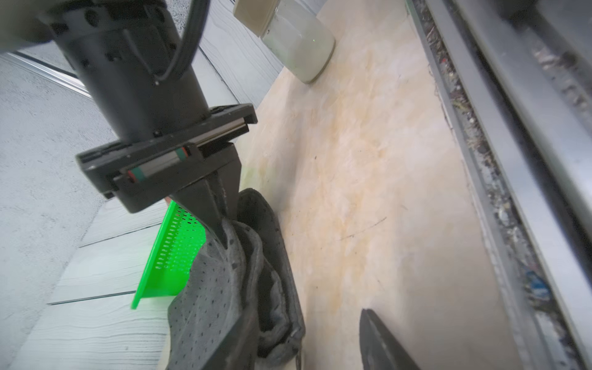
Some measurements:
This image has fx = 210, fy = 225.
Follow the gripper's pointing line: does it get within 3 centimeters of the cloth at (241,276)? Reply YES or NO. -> NO
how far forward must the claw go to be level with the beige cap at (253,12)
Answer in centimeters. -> roughly 22 centimeters
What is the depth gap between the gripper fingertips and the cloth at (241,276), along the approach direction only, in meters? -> roughly 0.04 meters
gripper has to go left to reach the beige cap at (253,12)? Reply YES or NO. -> YES
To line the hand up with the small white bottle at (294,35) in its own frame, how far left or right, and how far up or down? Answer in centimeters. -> left: 1 centimeter and up: 13 centimeters
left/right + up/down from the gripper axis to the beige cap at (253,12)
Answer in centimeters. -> left: 5 centimeters / up: 15 centimeters
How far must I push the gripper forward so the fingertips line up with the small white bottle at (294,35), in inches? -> roughly 9 inches
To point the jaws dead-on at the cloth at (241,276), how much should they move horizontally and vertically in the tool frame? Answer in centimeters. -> left: 4 centimeters / down: 3 centimeters
